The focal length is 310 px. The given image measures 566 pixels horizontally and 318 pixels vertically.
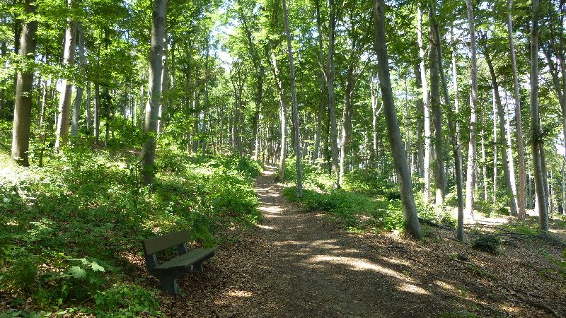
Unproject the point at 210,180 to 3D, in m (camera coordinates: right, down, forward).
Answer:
(-2.70, 0.80, 11.64)

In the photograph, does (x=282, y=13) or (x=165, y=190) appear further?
(x=282, y=13)

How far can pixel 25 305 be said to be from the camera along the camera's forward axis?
10.3 feet

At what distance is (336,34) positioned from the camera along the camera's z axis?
18.2 metres

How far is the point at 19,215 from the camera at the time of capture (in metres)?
4.81

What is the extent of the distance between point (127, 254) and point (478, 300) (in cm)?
617

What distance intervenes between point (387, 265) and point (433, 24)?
7.28m

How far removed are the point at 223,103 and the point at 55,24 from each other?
24.6 metres

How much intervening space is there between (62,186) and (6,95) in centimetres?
1700

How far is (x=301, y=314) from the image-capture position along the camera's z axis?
4688 millimetres

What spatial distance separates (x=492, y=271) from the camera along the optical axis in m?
7.72

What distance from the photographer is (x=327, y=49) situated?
19250 mm

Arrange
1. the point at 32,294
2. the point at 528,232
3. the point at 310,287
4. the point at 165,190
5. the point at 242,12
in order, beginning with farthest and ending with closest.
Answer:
1. the point at 242,12
2. the point at 528,232
3. the point at 165,190
4. the point at 310,287
5. the point at 32,294

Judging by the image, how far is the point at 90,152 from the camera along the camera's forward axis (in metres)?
11.5

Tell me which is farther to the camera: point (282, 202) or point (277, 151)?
point (277, 151)

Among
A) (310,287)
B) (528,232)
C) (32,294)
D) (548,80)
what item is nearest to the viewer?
(32,294)

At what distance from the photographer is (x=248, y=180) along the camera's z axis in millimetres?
16969

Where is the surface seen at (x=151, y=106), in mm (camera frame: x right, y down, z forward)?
(-3492, -1403, 8320)

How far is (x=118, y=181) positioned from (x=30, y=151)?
2763mm

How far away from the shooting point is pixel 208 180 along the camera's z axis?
11578 millimetres

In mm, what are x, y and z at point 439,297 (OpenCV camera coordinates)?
(2661, 2348, 5309)

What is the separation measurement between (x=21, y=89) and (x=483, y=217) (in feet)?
71.0

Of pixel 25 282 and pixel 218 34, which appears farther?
pixel 218 34
